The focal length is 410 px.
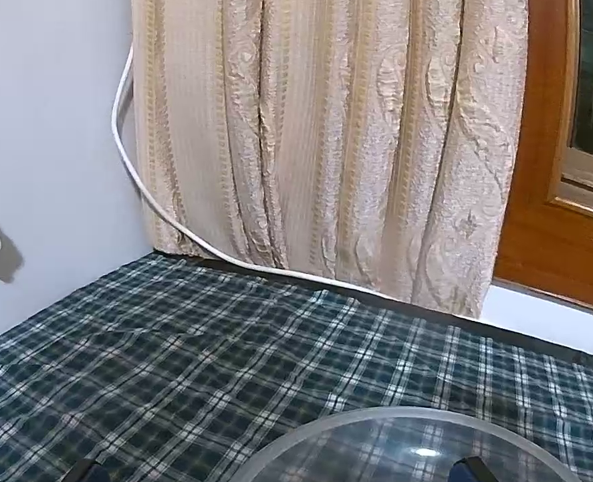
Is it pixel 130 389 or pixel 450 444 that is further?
pixel 130 389

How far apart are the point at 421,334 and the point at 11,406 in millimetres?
385

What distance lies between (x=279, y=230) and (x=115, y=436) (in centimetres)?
30.4

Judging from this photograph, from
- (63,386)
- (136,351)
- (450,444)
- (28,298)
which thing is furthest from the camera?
(28,298)

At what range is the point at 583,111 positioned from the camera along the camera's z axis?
0.458m

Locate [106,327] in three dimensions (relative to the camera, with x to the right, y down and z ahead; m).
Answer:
(-0.182, 0.076, 0.358)

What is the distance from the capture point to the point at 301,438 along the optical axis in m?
0.209

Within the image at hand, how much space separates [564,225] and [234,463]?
399 millimetres

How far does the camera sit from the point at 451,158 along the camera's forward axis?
38.5 centimetres

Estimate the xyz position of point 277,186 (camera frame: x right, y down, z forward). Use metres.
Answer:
(-0.021, -0.061, 0.454)

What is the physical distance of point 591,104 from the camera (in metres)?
0.451

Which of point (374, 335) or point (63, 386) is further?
point (374, 335)

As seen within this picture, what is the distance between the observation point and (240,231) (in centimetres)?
50.2

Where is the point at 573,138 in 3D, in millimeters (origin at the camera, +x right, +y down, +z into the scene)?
(379, -168, 471)

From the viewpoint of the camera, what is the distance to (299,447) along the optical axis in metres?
0.207

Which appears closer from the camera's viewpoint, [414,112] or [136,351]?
[136,351]

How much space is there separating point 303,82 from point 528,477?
38.5 centimetres

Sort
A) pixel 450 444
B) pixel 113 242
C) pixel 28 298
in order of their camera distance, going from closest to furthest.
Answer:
pixel 450 444 < pixel 28 298 < pixel 113 242

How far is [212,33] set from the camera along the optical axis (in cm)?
38.2

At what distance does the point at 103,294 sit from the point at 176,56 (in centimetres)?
27.7

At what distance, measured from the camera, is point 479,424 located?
0.224 meters

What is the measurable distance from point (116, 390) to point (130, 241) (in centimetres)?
27.8

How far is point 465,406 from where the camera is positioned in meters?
0.289
